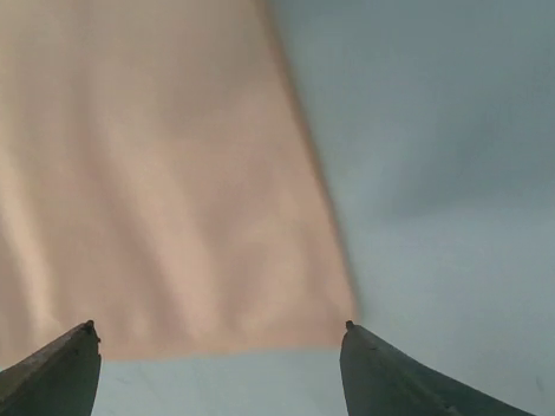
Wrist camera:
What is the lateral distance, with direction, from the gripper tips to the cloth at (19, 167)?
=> left by 0.093 m
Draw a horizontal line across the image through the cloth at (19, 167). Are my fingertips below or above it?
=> below
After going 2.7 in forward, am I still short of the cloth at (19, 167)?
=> yes
